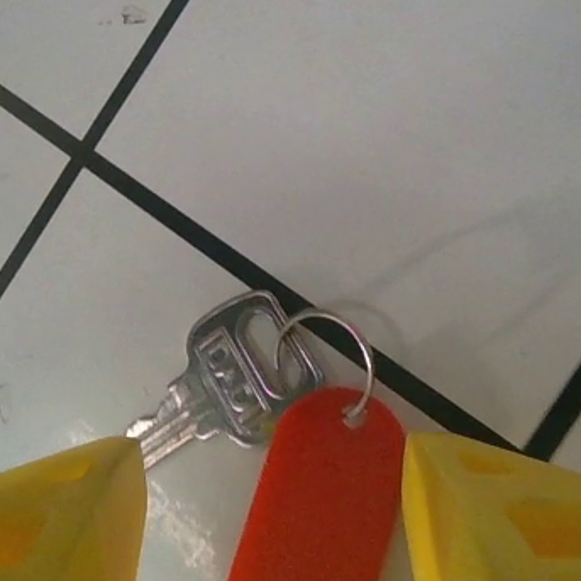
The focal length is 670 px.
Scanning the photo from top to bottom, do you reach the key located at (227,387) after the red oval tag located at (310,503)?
no
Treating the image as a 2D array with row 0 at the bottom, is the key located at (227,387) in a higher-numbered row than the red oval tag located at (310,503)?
yes
